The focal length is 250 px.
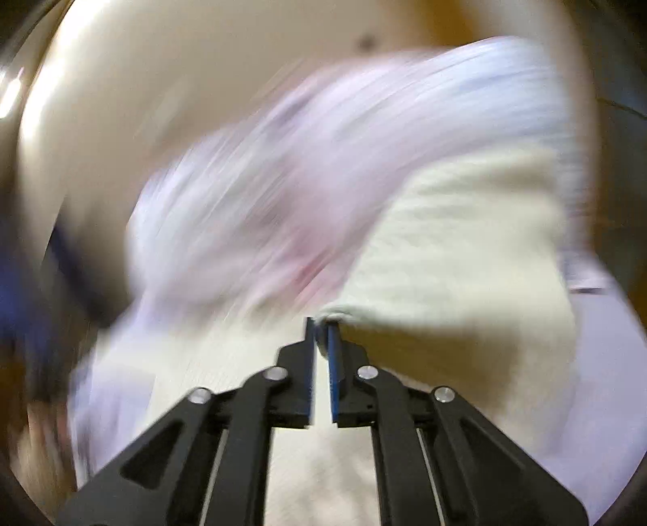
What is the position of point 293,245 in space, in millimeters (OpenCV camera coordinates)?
(-46, -30, 406)

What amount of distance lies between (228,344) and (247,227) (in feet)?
0.64

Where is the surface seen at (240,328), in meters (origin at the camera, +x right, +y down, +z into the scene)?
(-0.136, 0.108, 0.391)

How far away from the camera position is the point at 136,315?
60.5 centimetres

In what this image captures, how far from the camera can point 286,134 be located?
0.37 meters

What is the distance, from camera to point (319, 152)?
0.33m

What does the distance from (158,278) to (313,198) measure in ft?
1.28

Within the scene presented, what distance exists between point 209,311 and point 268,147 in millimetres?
325

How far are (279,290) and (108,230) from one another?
0.87m

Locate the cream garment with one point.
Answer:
(457, 251)

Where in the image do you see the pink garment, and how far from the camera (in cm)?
(263,202), 39.7 cm

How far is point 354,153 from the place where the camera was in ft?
0.97

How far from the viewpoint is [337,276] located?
371 mm

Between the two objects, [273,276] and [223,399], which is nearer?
[223,399]

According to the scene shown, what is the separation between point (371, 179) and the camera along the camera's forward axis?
292 mm

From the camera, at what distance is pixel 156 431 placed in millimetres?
46

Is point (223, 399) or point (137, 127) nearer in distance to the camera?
point (223, 399)

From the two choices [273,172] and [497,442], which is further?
[273,172]

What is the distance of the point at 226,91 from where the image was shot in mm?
445
